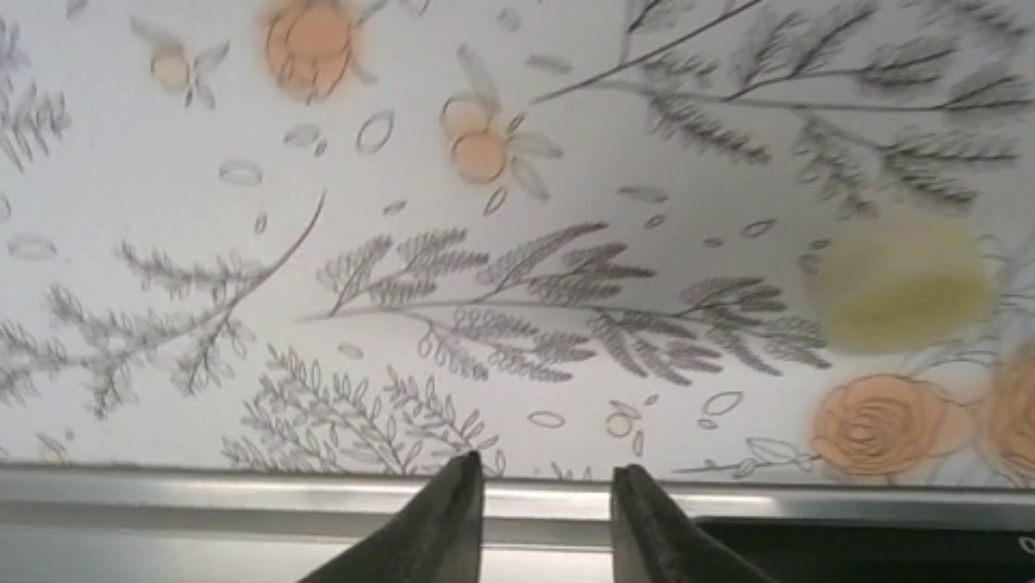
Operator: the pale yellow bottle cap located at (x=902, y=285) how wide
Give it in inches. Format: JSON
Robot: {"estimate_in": 1.3}
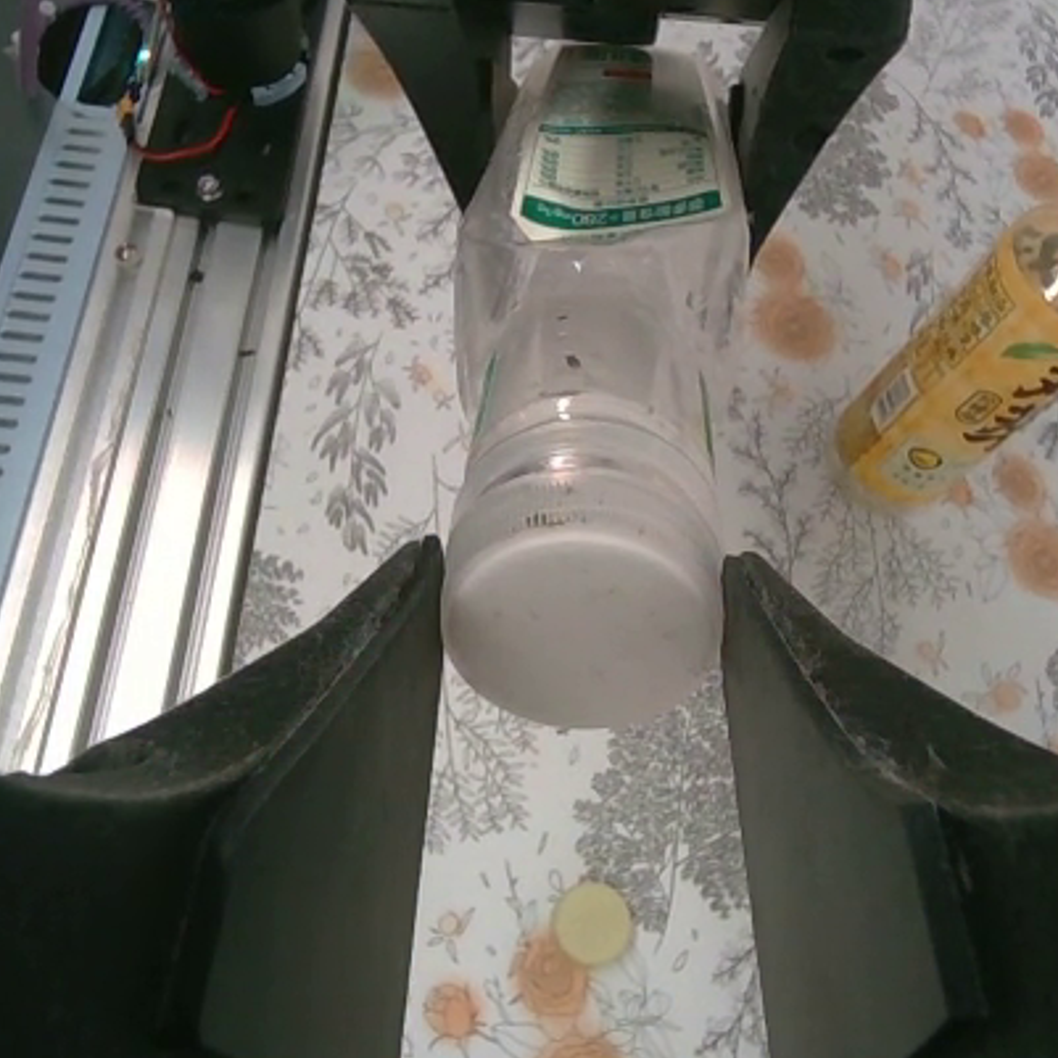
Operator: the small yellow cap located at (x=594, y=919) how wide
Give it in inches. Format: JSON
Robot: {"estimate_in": 1.2}
